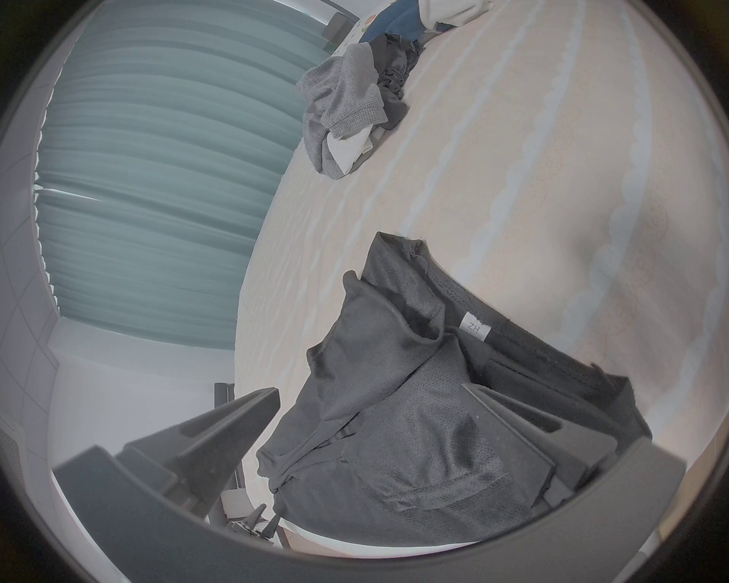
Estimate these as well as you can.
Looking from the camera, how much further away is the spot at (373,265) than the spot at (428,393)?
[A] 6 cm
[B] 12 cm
[A]
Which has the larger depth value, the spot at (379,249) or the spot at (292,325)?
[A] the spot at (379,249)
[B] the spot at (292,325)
[B]
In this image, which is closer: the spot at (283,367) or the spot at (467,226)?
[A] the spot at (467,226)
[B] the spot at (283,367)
[A]
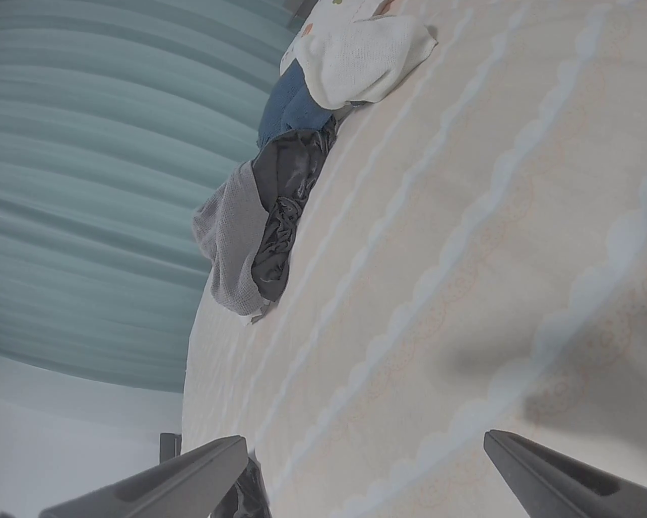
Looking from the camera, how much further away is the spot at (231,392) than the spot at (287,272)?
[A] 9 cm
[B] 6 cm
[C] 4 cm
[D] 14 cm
[A]
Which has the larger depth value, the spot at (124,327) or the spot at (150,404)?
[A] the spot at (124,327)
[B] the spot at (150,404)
[B]
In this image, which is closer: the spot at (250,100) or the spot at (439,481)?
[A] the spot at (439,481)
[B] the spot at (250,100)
[A]
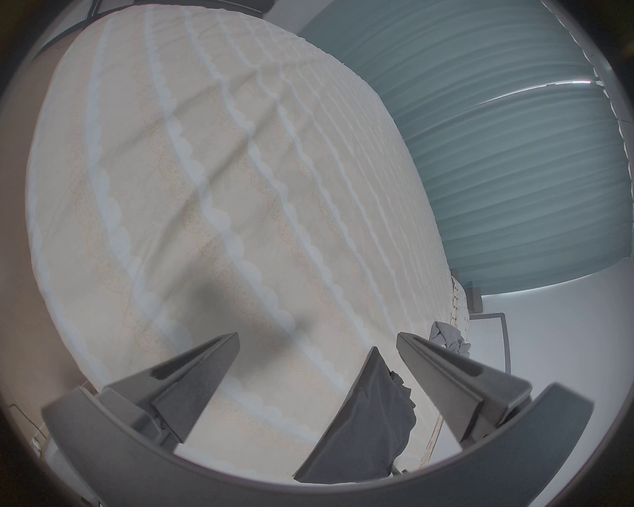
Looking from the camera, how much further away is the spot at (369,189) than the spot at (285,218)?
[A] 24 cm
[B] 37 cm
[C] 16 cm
[C]
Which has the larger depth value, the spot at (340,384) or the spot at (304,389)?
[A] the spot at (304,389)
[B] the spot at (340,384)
[B]
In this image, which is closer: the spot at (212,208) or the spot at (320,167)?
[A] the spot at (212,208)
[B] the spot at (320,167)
[A]
